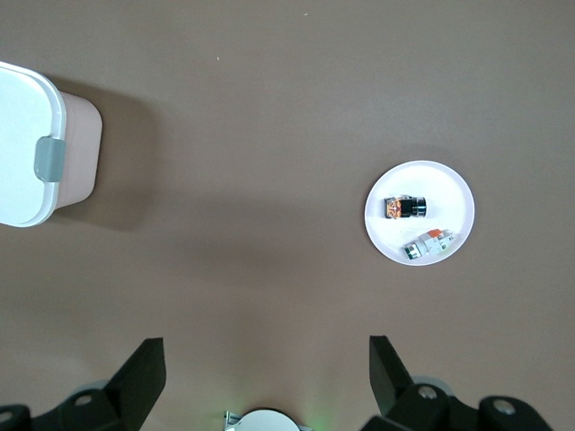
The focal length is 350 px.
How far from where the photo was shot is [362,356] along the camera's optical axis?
677 mm

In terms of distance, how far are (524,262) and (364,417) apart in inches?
16.88

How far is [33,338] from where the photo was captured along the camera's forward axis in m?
0.75

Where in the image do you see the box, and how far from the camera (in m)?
[31, 153], 0.509 m

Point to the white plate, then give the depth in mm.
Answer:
(448, 189), 599 mm

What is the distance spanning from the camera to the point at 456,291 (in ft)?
2.08

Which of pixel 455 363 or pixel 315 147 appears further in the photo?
pixel 455 363

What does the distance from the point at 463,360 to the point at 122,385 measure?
700mm

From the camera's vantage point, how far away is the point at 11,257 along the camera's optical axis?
721 millimetres

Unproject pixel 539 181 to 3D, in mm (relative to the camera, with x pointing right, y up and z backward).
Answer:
(426, 60, -587)

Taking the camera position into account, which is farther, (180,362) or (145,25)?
(180,362)

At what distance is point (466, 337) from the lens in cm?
64.8

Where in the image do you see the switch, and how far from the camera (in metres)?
(404, 207), 0.590 metres

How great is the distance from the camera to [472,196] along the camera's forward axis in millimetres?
590

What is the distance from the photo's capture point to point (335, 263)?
2.133 ft

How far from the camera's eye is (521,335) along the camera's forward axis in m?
0.64

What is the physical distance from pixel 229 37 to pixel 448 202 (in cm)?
47.7

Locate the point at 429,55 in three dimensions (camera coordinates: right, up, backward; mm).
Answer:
(232, 268, -571)

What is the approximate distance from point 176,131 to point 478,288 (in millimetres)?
623

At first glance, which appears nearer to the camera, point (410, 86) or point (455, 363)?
point (410, 86)
